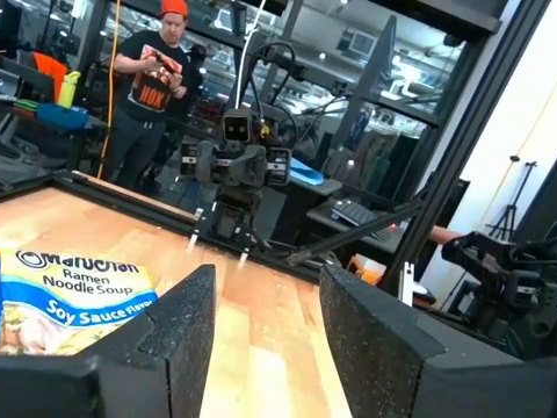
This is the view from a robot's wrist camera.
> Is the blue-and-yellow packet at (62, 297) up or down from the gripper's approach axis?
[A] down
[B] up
[A]
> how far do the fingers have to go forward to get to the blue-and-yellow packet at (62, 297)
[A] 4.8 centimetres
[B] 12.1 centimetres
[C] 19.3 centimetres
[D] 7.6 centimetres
[B]
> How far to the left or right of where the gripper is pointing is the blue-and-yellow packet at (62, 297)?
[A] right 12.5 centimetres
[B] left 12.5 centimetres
[B]
